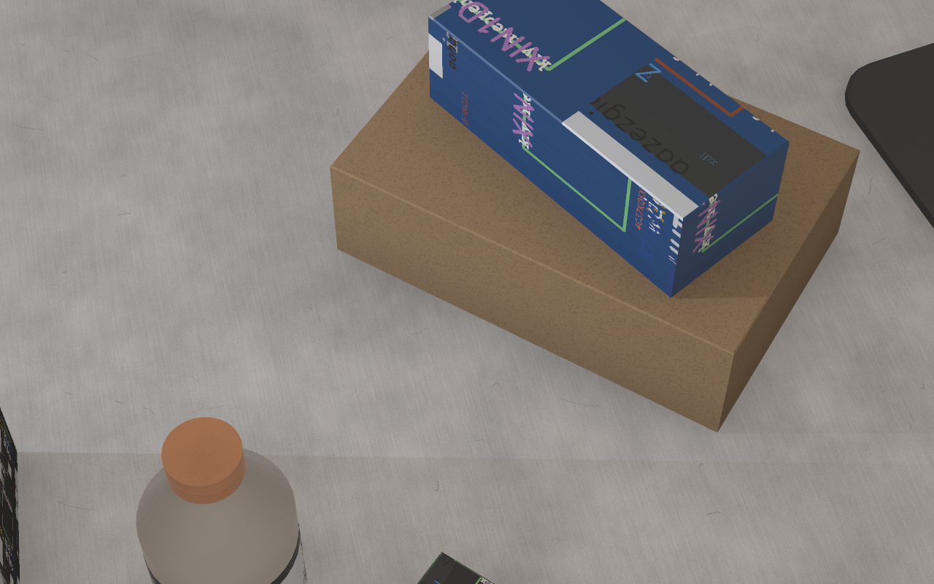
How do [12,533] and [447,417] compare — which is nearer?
[12,533]

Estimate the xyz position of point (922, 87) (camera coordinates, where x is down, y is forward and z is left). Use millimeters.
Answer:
(-111, 961, -247)

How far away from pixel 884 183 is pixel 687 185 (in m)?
0.20

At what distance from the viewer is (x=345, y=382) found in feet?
2.81

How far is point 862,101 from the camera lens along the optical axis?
0.95 metres

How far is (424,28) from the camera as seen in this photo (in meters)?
1.00

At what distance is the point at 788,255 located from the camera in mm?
821

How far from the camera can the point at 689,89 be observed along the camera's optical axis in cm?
80.6

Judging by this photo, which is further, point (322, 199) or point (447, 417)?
point (322, 199)

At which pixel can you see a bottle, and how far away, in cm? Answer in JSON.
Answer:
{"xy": [218, 512], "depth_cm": 66.3}

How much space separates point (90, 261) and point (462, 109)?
208mm

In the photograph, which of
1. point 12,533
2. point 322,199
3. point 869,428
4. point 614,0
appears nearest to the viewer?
point 12,533

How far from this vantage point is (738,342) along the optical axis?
79.1 cm

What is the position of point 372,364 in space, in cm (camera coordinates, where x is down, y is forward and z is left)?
(3.5, 86.4, 4.6)

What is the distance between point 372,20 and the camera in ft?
3.30

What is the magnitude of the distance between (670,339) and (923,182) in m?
0.20

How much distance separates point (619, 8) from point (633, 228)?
0.25 metres

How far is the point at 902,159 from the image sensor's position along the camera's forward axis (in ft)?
3.05
